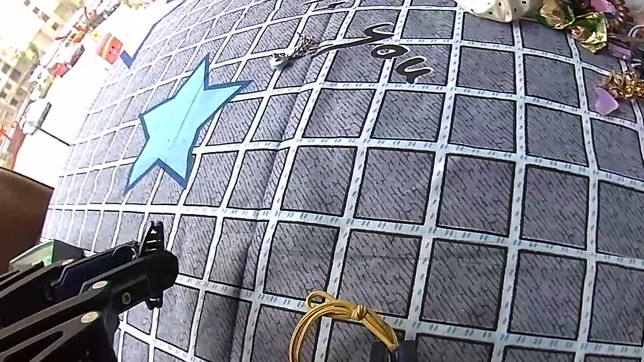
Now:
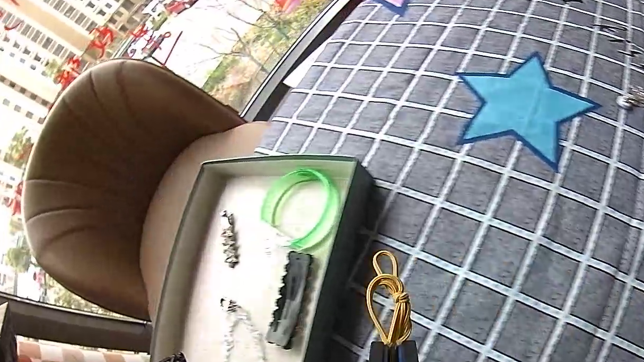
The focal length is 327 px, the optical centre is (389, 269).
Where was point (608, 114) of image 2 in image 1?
[257, 87]
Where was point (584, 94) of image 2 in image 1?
[236, 77]
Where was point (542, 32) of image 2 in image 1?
[224, 27]
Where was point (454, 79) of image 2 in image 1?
[136, 123]
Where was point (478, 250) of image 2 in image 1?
hidden
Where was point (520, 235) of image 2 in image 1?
hidden
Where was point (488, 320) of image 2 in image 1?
out of view
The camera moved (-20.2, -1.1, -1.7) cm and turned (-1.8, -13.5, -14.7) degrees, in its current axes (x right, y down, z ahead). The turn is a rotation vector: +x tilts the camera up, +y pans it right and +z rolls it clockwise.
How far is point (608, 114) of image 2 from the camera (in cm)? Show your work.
Same point in image 1: (257, 87)
Lens distortion: too large to triangulate
Depth by eye ≈ 21.3 cm
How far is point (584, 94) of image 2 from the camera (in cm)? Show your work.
Same point in image 1: (236, 77)
Lens distortion: too large to triangulate
Depth by eye ≈ 22.3 cm
